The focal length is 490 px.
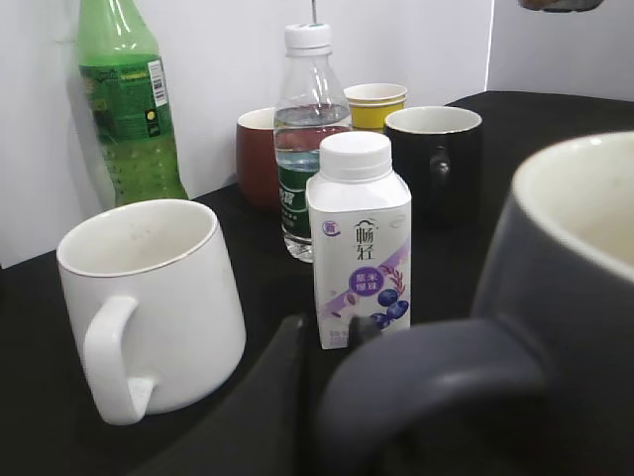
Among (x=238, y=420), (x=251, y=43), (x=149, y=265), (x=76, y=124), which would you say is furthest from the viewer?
(x=251, y=43)

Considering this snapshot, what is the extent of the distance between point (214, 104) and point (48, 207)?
0.181 meters

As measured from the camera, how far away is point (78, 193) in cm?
42.6

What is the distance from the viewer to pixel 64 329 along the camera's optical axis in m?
0.317

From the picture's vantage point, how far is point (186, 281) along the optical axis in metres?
0.234

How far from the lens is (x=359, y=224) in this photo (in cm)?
25.2

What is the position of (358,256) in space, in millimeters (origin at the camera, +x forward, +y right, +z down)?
(259, 22, 19)

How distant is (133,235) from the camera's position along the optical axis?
0.288 metres

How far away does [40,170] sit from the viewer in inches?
15.75

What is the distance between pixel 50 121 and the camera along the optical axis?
15.59 inches

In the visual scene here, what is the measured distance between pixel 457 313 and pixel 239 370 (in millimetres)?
137

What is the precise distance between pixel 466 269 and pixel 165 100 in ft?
0.859

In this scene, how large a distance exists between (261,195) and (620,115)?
1.682ft

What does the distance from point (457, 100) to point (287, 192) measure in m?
0.548

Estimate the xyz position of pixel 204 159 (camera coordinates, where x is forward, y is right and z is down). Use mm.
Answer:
(501, -116, -64)

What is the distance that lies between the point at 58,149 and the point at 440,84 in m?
0.569

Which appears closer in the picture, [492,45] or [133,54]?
[133,54]

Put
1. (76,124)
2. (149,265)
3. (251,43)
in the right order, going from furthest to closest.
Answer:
1. (251,43)
2. (76,124)
3. (149,265)

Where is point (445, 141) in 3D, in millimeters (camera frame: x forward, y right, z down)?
(379, 99, -62)

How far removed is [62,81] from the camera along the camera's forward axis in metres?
0.394

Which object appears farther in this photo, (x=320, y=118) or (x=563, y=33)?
(x=563, y=33)

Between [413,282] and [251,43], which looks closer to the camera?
[413,282]

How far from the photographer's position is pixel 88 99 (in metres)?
0.369
